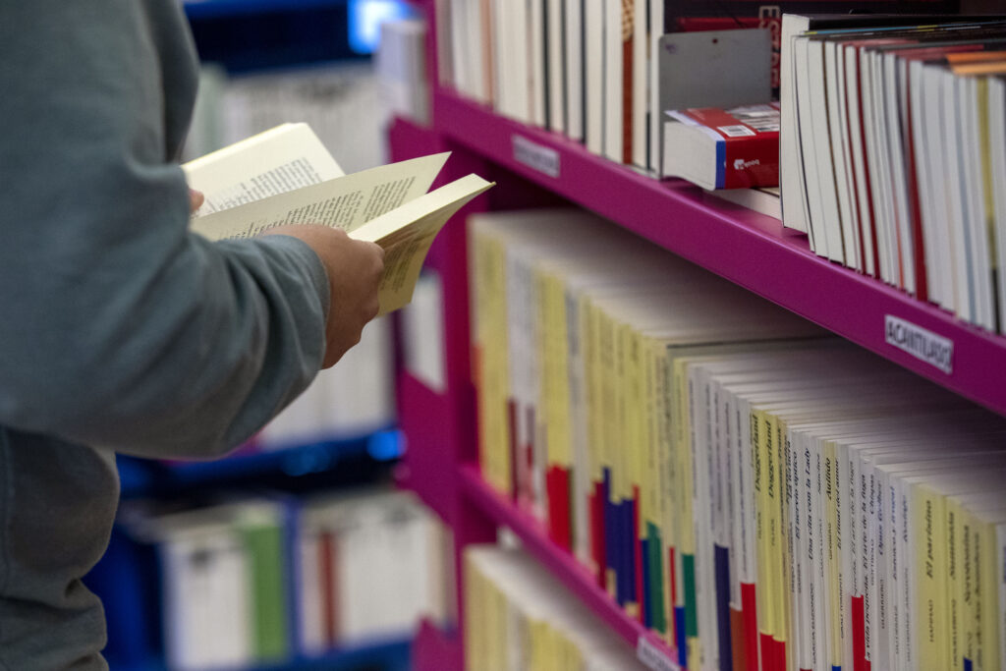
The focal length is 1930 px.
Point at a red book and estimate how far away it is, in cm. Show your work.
Position in the image: (723, 145)
Edge pixels: (664, 147), (778, 145)
Apparent size = √((778 − 664)² + (147 − 145)²) = 114 px
Real size ≈ 10.0 cm
Depth = focal length × real size ÷ apparent size = 1930 × 10.0 ÷ 114 = 169.3 cm
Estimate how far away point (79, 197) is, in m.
1.364
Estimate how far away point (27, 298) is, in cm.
138.3
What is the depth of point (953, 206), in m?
1.413
